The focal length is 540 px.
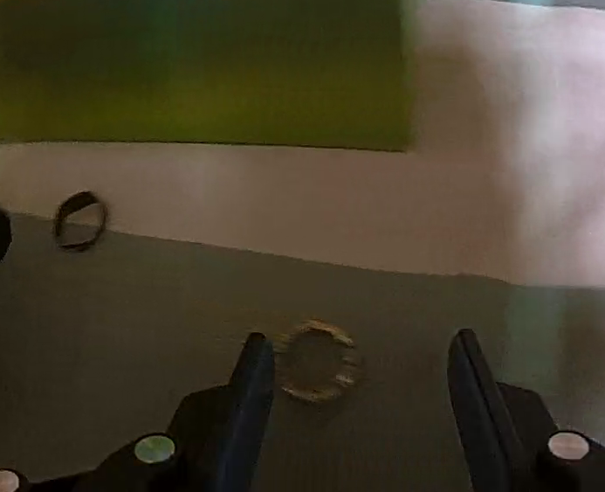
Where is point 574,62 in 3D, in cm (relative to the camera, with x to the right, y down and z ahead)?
(10.3, -6.9, 17.7)

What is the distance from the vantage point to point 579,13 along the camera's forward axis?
191mm

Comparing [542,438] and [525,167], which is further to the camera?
[525,167]

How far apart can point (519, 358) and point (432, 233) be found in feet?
0.146

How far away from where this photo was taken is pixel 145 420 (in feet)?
0.455

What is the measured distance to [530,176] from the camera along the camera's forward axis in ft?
0.512

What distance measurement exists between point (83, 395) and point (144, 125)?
0.092 m

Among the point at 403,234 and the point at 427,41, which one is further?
the point at 427,41

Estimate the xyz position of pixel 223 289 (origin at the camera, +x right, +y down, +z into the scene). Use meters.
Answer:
(-0.023, 0.013, 0.155)

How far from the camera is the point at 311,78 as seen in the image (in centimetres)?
14.7

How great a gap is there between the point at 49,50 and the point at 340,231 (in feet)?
0.362

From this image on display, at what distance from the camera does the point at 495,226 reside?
0.150 m

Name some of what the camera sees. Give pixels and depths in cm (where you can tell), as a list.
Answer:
- gold ring [319, 361]
- box [162, 77]: 15.6 cm

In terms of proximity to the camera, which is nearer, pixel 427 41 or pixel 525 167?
pixel 525 167

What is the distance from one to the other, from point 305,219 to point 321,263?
0.62 inches

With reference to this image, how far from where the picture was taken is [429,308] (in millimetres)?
142

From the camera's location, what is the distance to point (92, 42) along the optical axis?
146 millimetres

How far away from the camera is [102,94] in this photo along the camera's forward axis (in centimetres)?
16.8
